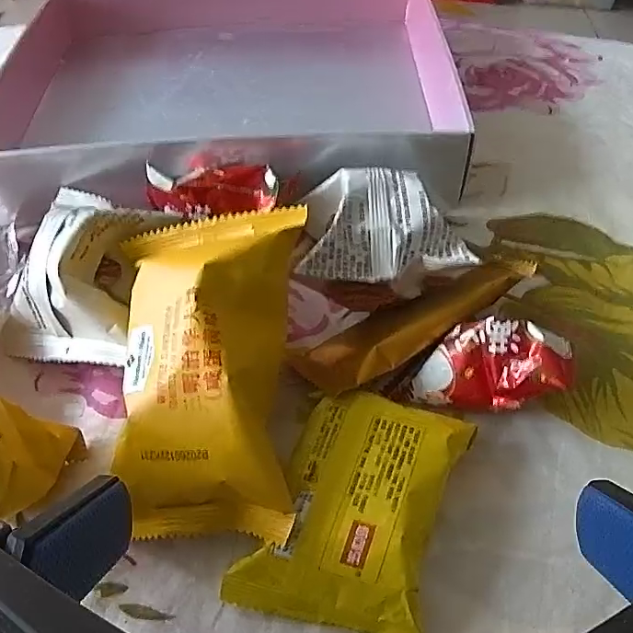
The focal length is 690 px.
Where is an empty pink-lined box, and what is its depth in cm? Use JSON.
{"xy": [433, 48], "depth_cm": 36.6}
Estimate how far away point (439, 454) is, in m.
0.23
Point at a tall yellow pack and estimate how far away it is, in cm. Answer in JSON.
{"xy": [201, 369], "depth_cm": 20.8}
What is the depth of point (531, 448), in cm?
25.1
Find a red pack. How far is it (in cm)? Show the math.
Pixel: (493, 362)
Endpoints: (421, 364), (572, 364)
Apparent span = 572 − 421 = 151 px
Physical span ≈ 5.6 cm
Distance from the camera = focal length × physical span / apparent span = 690 × 5.6 / 151 = 25.6 cm
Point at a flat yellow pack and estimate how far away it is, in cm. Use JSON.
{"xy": [359, 513], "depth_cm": 20.8}
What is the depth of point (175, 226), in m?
0.26
